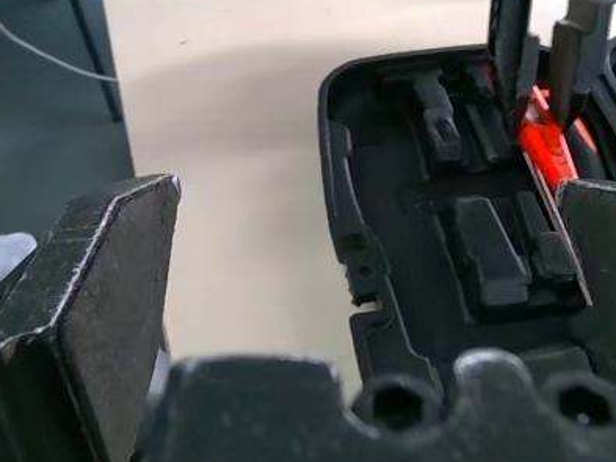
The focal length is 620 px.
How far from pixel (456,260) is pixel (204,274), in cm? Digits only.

10.5

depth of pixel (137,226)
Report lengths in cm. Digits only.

8.2

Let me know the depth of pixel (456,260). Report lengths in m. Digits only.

0.252

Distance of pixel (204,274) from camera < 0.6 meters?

yes

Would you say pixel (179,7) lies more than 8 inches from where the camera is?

yes

